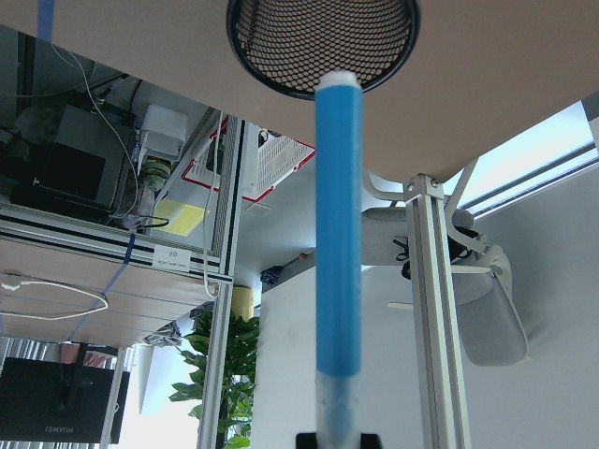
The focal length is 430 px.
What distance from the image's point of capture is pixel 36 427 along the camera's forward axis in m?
1.805

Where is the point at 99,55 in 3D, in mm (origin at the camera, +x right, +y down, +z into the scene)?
(-163, -136, 350)

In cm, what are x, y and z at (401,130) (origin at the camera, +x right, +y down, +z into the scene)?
(10.1, -9.1, 42.7)

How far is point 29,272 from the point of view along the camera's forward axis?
0.989 meters

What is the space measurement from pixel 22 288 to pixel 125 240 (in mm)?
396

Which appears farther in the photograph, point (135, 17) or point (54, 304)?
point (54, 304)

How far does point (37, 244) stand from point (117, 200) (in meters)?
0.557

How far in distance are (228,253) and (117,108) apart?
2.730ft

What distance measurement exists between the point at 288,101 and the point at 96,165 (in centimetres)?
118.2

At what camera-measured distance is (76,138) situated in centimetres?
137.5

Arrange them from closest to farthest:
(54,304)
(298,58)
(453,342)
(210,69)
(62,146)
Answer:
(298,58) < (210,69) < (453,342) < (54,304) < (62,146)

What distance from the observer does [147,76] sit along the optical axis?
14.54 inches

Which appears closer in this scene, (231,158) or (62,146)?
(231,158)

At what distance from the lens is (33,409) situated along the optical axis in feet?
5.981

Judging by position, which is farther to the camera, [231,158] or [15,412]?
[15,412]

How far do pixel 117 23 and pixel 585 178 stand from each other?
1.815 metres

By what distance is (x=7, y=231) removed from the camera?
2.700ft

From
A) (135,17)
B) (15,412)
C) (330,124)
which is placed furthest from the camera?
(15,412)

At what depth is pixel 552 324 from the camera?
62.55 inches

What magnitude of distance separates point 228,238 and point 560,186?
1.404 metres

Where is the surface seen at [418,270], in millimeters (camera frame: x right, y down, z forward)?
(128, 51, 464)

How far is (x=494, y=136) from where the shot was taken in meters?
0.428

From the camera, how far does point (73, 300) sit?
1.201 meters
